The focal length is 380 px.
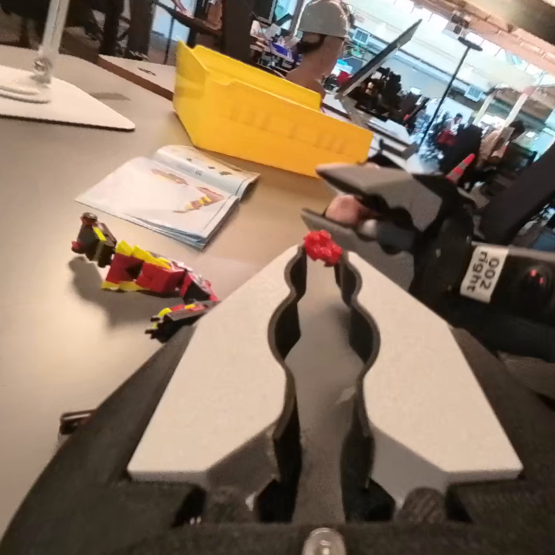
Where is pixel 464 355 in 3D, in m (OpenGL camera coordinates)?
(0.043, -0.018, -0.082)

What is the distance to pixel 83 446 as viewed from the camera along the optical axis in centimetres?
7.1

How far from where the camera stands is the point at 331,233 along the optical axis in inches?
7.81

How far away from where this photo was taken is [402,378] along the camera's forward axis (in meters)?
0.077

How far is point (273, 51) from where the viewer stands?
5026 millimetres

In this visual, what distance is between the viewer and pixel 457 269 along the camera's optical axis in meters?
0.276

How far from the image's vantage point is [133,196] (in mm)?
359

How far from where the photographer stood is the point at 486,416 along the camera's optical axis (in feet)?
0.221

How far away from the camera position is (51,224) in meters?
0.289

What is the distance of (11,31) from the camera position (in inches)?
137.94
